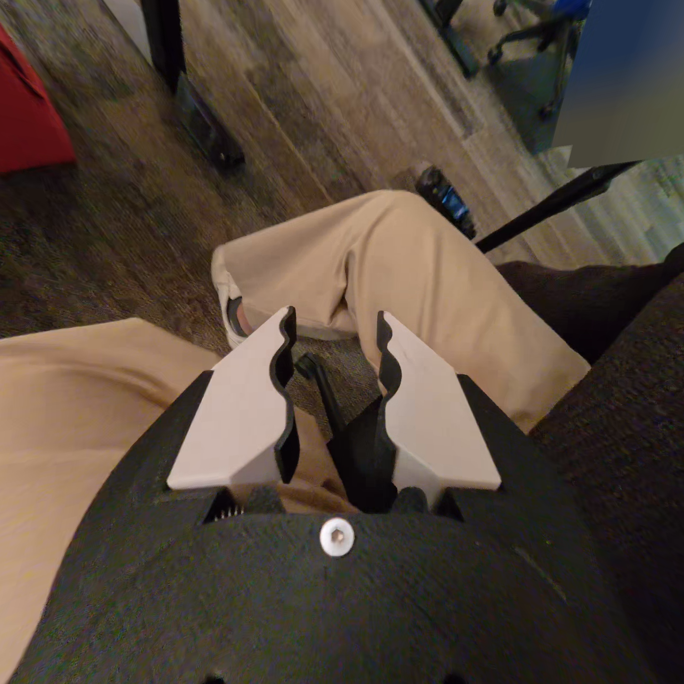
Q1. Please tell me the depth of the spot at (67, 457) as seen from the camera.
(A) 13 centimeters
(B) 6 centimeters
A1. (A) 13 centimeters

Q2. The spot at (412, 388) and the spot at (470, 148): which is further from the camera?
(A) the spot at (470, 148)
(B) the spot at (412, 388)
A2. (A) the spot at (470, 148)

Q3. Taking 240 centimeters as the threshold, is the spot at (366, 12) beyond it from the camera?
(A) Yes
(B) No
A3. (B) No

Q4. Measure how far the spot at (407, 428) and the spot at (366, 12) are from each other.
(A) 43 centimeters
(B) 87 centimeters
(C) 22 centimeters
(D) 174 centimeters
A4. (D) 174 centimeters

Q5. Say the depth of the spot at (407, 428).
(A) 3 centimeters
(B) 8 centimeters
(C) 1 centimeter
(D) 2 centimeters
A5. (B) 8 centimeters

